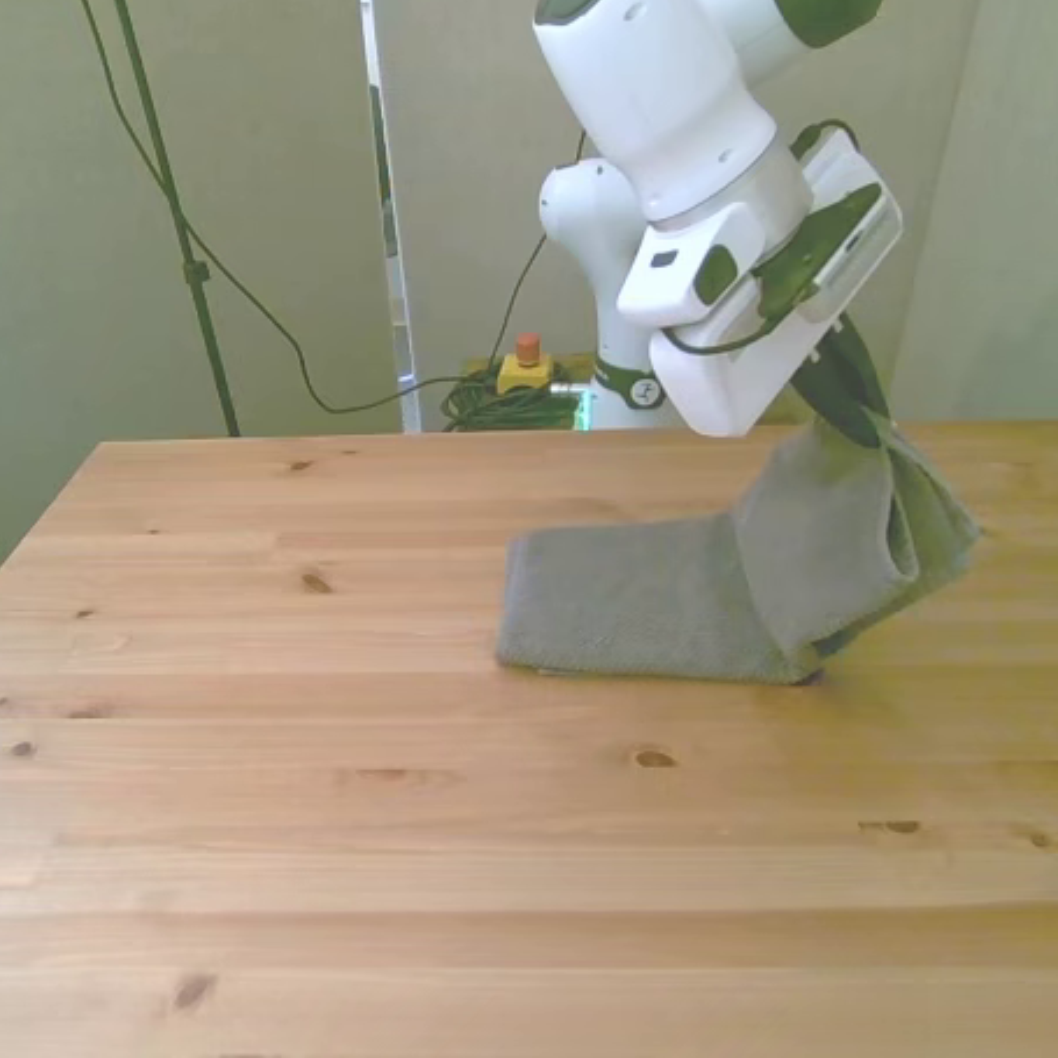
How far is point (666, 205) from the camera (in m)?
0.509
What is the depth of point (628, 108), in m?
0.474
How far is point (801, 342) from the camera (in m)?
0.555
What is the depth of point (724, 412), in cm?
53.0
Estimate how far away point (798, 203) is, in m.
0.508
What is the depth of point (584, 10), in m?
0.456
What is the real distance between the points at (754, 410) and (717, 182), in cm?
13.2
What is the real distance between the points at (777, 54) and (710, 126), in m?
0.087
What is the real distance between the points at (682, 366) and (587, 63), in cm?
16.6
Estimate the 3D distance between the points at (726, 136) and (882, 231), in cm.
15.3
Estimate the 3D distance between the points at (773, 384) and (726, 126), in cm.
14.9
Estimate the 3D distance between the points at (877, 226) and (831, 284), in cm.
5.3
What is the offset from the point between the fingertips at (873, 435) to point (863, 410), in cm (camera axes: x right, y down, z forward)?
-1.5, -1.5, -2.3
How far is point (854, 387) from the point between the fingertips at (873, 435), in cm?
4.3
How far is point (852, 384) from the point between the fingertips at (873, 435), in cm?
4.5
